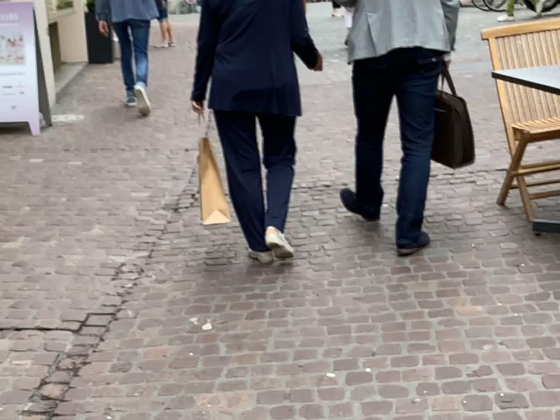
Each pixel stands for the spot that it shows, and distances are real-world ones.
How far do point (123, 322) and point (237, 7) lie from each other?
56.3 inches

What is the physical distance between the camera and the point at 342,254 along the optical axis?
464 centimetres

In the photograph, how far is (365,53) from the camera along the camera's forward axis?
14.5ft

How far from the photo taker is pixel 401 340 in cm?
360

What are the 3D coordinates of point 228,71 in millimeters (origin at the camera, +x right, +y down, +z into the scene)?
(-226, -605, 4263)

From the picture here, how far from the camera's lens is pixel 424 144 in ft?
14.9

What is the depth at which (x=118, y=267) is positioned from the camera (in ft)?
15.4

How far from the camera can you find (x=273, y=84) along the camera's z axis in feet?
14.0

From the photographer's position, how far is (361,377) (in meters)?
3.33

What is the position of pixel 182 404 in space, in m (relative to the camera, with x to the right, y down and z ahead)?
(-0.33, 0.65, 3.24)

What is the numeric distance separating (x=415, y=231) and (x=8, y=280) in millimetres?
1920

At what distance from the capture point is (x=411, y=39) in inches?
171

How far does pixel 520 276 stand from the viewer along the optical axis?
163 inches

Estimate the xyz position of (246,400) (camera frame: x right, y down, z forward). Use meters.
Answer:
(-0.11, 0.63, 3.23)
